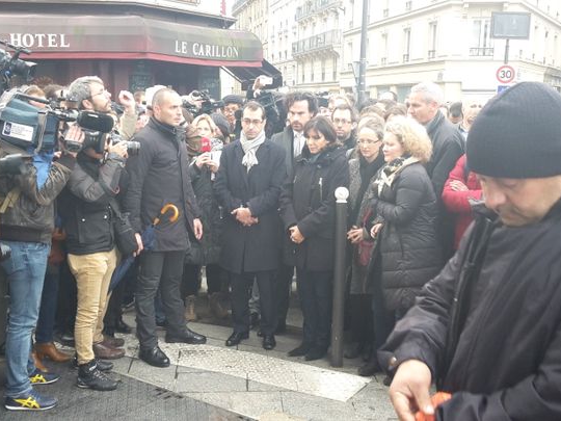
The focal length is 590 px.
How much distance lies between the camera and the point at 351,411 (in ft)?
14.2

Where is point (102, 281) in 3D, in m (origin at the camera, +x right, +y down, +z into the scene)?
(-1.37, 0.54, 4.51)

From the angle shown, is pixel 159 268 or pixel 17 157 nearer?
pixel 17 157

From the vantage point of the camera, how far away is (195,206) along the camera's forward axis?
17.2 ft

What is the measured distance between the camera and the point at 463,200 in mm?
4682

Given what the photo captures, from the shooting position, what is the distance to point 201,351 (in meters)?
5.21

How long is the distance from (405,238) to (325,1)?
47.6m

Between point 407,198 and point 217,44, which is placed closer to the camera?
point 407,198

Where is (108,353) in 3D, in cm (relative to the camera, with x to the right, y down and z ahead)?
(-143, 119, 488)

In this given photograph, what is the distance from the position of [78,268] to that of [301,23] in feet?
177

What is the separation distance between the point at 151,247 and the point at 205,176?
4.13 feet

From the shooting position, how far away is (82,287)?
4.36 metres

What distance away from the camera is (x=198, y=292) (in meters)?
6.62

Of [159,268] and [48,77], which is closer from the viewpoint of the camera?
[159,268]

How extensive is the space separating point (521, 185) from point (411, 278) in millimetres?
3062

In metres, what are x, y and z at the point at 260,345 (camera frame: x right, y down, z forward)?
(-0.19, 1.29, 5.66)

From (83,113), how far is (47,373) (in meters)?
1.98

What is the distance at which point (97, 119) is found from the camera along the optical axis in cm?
405

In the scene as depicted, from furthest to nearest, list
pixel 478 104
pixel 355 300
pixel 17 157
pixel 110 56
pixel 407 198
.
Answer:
pixel 110 56, pixel 478 104, pixel 355 300, pixel 407 198, pixel 17 157

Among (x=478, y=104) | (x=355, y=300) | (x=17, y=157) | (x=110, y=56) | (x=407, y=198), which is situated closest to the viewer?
(x=17, y=157)

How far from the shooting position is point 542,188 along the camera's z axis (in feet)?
5.34

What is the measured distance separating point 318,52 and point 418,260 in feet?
157

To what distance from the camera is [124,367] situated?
4766 millimetres
